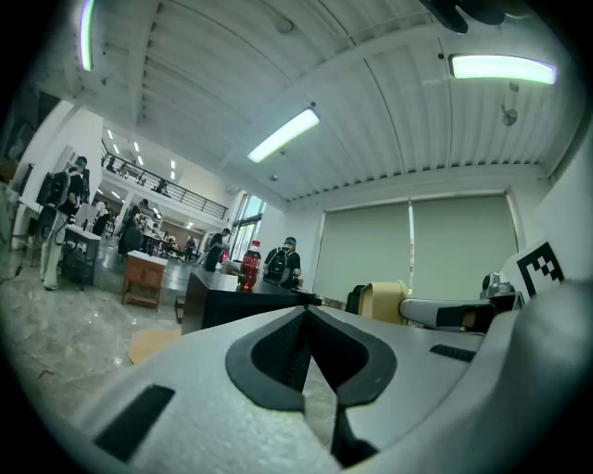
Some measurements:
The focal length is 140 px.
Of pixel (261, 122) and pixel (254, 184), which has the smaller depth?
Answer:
Pixel (261, 122)
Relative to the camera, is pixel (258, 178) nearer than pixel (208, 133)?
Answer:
No
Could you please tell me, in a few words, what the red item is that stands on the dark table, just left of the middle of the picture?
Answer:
A drink bottle
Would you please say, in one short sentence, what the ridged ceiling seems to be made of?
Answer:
The ceiling seems to be made of corrugated metal sheets.
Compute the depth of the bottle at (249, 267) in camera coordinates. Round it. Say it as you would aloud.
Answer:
Forty-two centimetres
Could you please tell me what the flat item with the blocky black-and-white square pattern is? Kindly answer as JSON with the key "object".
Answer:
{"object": "fiducial marker"}
